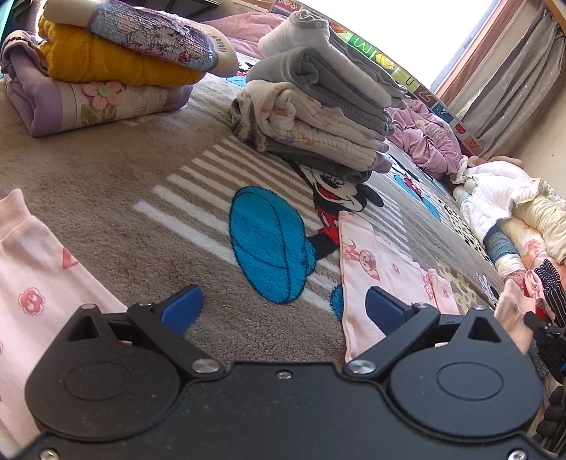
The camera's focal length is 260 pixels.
Is the spot at pixel <474, 214> more in the foreground than the spot at pixel <296, 125>?
A: No
B: Yes
A: No
Camera distance of the spot at pixel <330, 18>?
A: 332.0 cm
B: 197.3 cm
C: 117.2 cm
C: 117.2 cm
What distance separates the spot at pixel <355, 299> from the camera?
A: 35.9 cm
B: 20.3 cm
C: 63.4 cm
B: 20.3 cm
In three-dimensional space, how far apart are the spot at pixel <296, 125> and the spot at pixel <98, 408>?
A: 21.3 cm
B: 33.0 cm
B: 33.0 cm
what is distance of the spot at pixel <449, 130> to the camera
A: 181.6 cm
B: 263.2 cm
C: 125.3 cm
C: 125.3 cm
Is the separation between the spot at pixel <98, 408> and the camera under 2 cm?
A: No
B: Yes
A: No
Depth estimate for the spot at pixel <276, 318>, please.
A: 5.2 cm
B: 15.8 cm
C: 9.1 cm
B: 15.8 cm
